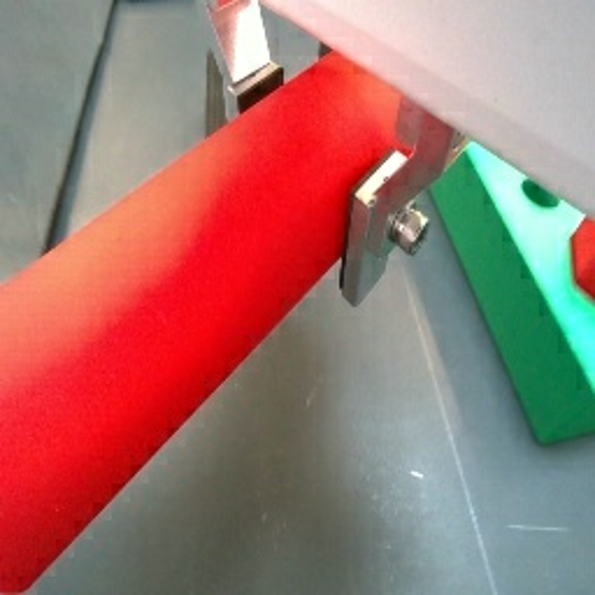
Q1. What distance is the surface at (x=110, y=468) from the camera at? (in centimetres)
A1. around 9.7 cm

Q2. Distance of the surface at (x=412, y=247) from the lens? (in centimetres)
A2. around 12.3 cm

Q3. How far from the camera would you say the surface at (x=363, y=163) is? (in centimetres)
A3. around 12.5 cm

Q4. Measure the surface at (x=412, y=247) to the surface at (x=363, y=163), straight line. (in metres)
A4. around 0.027 m

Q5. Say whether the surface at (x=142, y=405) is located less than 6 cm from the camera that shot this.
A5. no

